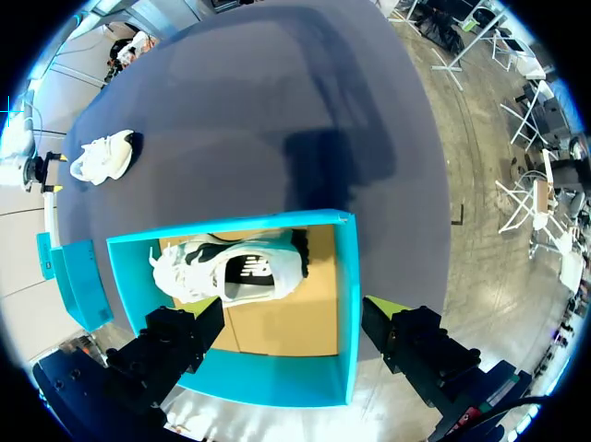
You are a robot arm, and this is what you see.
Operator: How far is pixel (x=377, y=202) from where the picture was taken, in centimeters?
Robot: 30.1
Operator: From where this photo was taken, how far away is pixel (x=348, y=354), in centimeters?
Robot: 20.4
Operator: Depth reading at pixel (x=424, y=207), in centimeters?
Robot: 29.3
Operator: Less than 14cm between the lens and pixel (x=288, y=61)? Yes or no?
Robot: no
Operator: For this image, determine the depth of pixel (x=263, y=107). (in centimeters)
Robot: 30.3
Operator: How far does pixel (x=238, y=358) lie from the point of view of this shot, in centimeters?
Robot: 33.5
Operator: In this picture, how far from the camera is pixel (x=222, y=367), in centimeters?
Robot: 30.1
